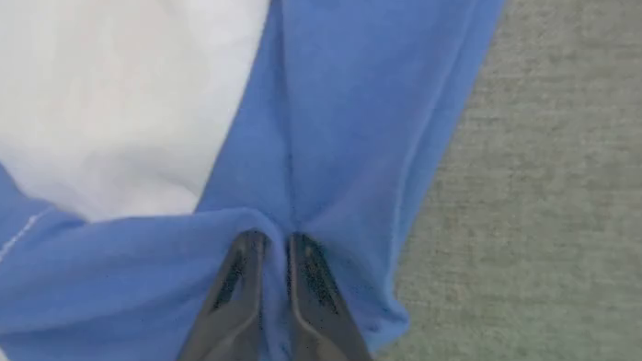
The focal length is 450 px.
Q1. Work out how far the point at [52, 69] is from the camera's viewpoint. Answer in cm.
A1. 11.0 cm

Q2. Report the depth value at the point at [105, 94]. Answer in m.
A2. 0.107 m

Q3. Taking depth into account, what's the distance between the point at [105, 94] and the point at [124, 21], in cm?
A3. 1.8 cm

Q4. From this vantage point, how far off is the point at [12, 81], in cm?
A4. 11.3 cm

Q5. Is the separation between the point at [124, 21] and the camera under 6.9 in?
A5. yep

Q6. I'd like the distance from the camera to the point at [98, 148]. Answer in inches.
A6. 4.3 in

